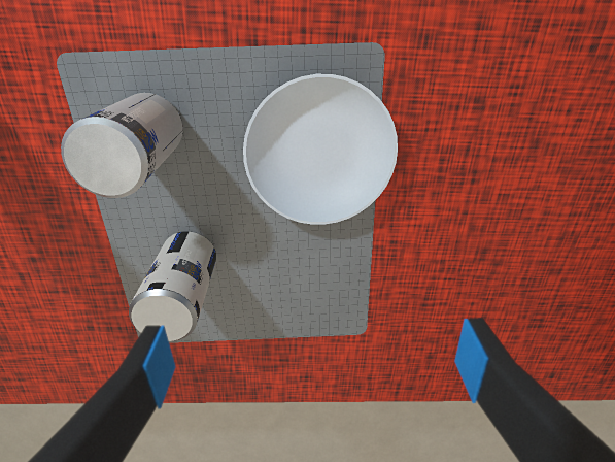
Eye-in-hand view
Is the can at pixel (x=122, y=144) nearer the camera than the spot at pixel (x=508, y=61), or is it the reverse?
The can at pixel (x=122, y=144)
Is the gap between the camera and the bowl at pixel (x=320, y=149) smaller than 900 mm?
Yes
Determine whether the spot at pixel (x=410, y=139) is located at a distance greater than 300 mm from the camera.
Yes
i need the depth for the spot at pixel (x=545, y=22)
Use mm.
375 mm
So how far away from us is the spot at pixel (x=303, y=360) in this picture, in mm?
579 mm
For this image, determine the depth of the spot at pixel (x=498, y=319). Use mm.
556 mm
